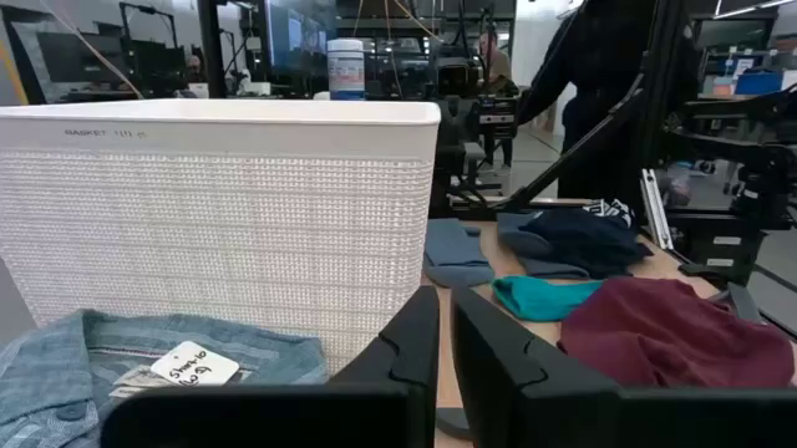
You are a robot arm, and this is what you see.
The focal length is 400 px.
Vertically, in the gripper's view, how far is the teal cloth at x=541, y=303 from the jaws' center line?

17.6 cm down

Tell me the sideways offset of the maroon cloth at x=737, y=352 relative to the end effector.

27.1 cm right

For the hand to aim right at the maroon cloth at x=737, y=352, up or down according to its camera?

down

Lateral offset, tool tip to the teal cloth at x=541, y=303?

14.4 cm right

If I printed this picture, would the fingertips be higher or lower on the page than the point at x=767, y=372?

higher

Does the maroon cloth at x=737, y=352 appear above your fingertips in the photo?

no

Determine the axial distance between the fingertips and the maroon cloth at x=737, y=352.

approx. 18.4 cm

